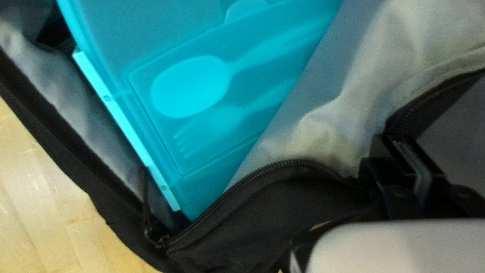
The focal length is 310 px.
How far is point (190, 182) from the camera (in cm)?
22.6
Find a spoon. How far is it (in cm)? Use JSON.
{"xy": [189, 87], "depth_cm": 19.3}
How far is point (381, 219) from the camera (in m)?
0.111
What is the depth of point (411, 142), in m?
0.146
